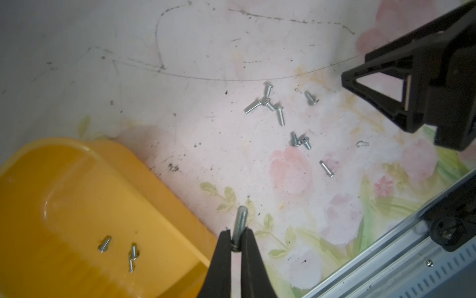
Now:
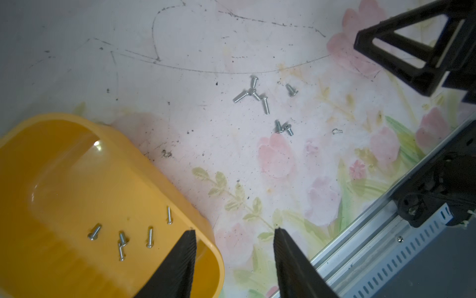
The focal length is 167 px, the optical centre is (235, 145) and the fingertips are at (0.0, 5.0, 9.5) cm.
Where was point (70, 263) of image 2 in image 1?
[83, 271]
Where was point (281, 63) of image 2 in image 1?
[299, 67]
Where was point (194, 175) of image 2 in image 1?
[202, 190]
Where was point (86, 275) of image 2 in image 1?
[99, 283]
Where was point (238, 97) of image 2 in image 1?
[250, 107]
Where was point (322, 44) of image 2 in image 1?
[350, 42]
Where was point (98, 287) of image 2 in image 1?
[110, 294]
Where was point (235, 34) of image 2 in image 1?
[247, 35]
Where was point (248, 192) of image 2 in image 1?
[259, 208]
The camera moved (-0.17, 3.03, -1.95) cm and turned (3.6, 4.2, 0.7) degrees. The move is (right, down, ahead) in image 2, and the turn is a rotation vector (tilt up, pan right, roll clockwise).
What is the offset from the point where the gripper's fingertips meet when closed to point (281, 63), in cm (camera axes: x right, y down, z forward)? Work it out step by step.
In image 1: (299, 67)
Lens distortion: small
Without the rotation = (299, 67) rotated by (-3.6, -4.2, -0.7) degrees = (283, 80)
Disparity in y = 80 - 63 = 17 px
Pixels from centre = 80 - 145 = -65 px
Depth = (focal length × move down - pixels from centre × move ahead) / disparity = (167 × 3.03 - (-65) × (-1.95)) / 17 = (506.01 - 126.75) / 17 = 379.26 / 17 = 22.3 cm
Right of the camera ≈ 6.1 cm
Down from the camera ≈ -10.3 cm
Offset = (right, down, depth) - fingertips = (6.1, -10.3, 22.3) - (0.0, 5.0, 9.5) = (6.1, -15.3, 12.8) cm
Would closing now pinch that exact spot? no
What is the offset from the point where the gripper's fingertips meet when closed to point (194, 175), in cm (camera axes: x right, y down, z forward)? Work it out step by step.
In image 1: (202, 190)
Lens distortion: small
Without the rotation = (202, 190) rotated by (-3.6, -4.2, -0.7) degrees = (189, 203)
Disparity in y = 203 - 175 = 28 px
Pixels from centre = 203 - 145 = 58 px
Depth = (focal length × move down - pixels from centre × move ahead) / disparity = (167 × 3.03 - 58 × (-1.95)) / 28 = (506.01 - (-113.1)) / 28 = 619.11 / 28 = 22.1 cm
Right of the camera ≈ -5.4 cm
Down from the camera ≈ 3.7 cm
Offset = (right, down, depth) - fingertips = (-5.4, 3.7, 22.1) - (0.0, 5.0, 9.5) = (-5.4, -1.3, 12.6) cm
Would closing now pinch that exact spot? no
